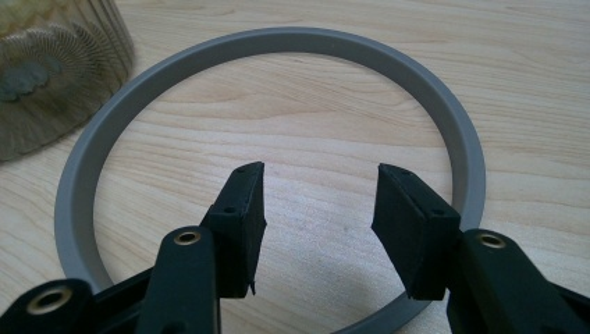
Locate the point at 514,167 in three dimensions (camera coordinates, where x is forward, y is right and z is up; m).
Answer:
(0.151, 0.111, 0.000)

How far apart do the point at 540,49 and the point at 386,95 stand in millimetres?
119

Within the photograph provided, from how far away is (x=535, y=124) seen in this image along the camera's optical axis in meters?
0.167

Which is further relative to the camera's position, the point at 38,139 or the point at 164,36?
the point at 164,36

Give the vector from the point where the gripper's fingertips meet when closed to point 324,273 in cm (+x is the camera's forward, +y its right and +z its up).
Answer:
(1.5, 0.4, -3.8)

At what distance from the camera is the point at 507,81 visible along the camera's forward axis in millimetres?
190

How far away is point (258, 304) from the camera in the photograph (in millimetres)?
122

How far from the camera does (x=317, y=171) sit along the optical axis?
159 millimetres

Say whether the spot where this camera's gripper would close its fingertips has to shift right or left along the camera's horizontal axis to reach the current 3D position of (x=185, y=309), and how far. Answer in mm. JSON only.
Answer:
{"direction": "left", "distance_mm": 27}

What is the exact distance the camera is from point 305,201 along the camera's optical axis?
149mm

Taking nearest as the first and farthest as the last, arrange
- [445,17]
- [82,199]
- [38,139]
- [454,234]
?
[454,234] < [82,199] < [38,139] < [445,17]

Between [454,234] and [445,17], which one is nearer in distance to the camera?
[454,234]

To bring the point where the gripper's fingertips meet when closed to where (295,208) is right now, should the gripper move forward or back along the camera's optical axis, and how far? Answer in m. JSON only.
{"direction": "forward", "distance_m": 0.035}

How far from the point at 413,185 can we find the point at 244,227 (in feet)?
0.155

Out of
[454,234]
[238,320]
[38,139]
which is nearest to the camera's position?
[454,234]

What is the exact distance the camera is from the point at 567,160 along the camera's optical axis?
0.152 meters

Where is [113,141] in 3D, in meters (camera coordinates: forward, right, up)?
(0.182, -0.110, 0.016)

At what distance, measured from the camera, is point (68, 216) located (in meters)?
0.138

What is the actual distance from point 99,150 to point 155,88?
5.7cm

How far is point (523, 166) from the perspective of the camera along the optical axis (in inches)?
5.96

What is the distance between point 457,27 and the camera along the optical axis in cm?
23.1

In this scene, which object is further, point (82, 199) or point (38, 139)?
point (38, 139)

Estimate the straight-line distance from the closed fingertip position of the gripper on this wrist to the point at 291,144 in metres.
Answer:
0.063

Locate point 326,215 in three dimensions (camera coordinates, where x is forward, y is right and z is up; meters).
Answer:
(0.143, 0.015, -0.023)

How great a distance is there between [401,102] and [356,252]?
4.00 inches

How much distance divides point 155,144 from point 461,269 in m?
0.169

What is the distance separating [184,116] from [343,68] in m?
0.111
